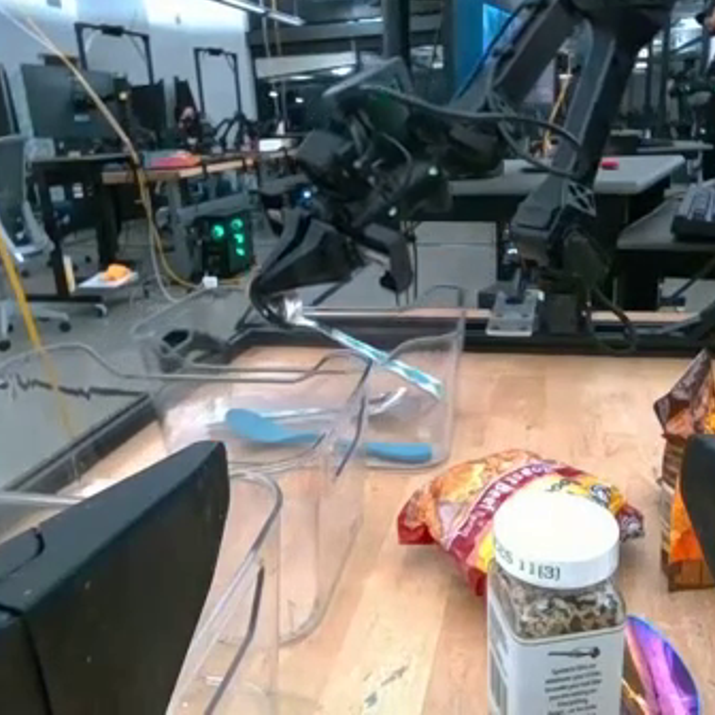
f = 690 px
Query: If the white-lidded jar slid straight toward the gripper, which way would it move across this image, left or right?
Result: left
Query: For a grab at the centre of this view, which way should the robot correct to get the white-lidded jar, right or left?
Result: right
